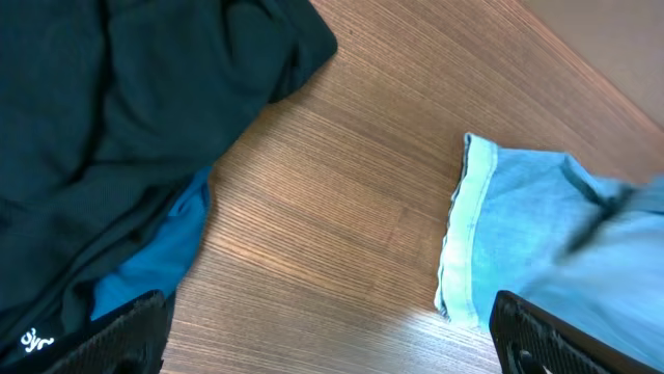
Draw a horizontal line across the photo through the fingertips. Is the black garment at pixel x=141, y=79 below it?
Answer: no
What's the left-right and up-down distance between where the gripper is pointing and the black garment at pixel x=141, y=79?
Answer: left 10.4 centimeters; up 4.5 centimeters
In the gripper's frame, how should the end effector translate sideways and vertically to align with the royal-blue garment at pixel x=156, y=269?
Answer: left 11.4 centimeters; down 7.1 centimeters
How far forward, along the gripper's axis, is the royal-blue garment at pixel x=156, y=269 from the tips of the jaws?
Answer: about 10.0 centimeters
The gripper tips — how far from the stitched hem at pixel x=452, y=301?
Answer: about 27.7 centimeters
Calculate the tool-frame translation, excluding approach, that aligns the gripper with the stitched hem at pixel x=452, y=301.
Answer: right 11.9 centimeters; down 17.5 centimeters
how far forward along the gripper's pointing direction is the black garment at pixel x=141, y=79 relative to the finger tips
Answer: about 11.9 centimeters
